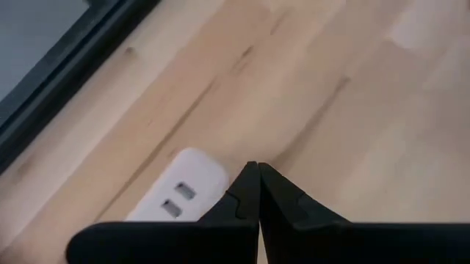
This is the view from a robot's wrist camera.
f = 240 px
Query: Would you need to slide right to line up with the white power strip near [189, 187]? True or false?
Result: false
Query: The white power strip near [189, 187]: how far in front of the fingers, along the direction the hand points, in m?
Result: Roughly 0.062 meters.
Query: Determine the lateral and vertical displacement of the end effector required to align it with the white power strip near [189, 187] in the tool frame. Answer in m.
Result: Left by 0.047 meters; down by 0.047 meters.
